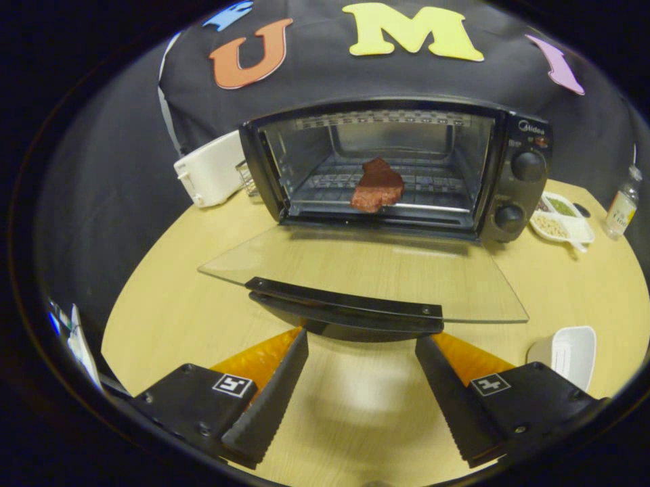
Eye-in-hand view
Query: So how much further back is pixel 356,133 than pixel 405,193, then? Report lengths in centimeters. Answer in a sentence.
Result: Depth difference is 10.5 cm.
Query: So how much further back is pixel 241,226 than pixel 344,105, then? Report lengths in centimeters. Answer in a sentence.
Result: Depth difference is 23.5 cm.
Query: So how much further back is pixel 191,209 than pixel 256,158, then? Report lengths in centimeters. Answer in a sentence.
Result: Depth difference is 33.3 cm.
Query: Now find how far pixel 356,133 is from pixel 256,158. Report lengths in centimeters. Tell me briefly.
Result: roughly 24.9 cm
